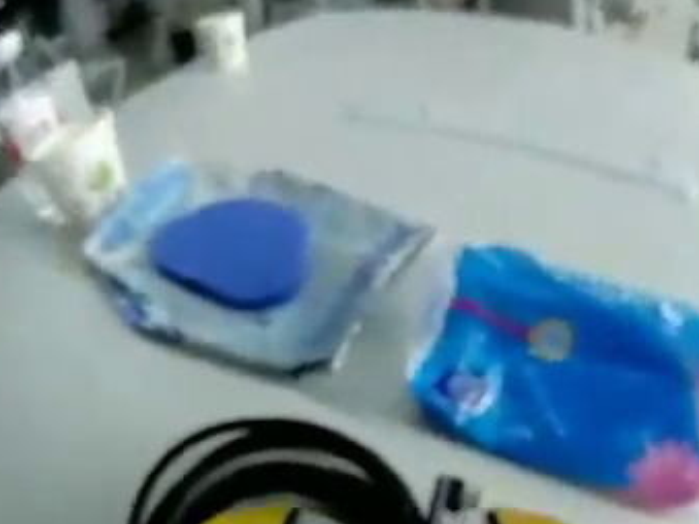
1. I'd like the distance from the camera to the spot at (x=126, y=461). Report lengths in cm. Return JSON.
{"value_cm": 15.9}
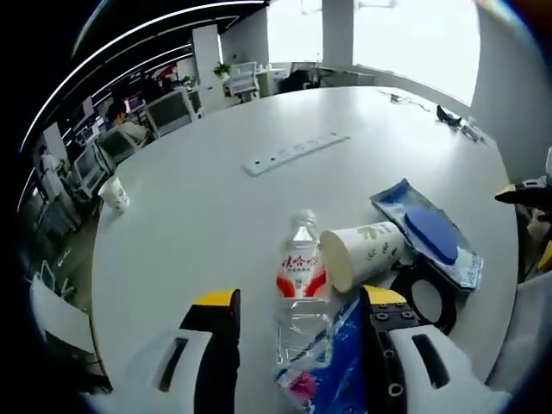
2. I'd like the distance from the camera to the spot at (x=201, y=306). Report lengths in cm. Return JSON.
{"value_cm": 8.0}
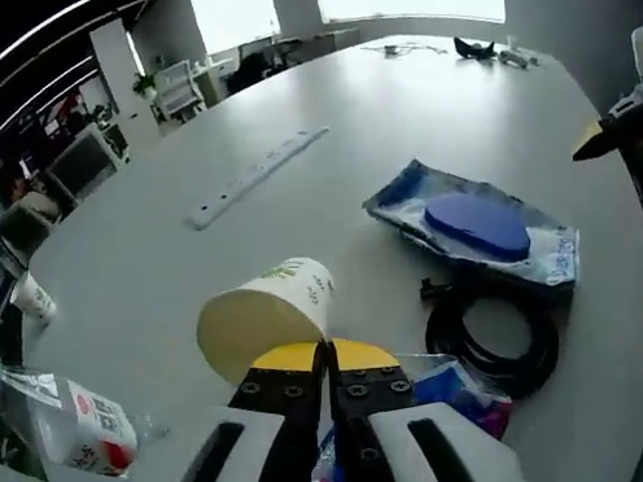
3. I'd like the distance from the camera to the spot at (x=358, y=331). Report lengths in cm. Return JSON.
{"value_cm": 20.7}
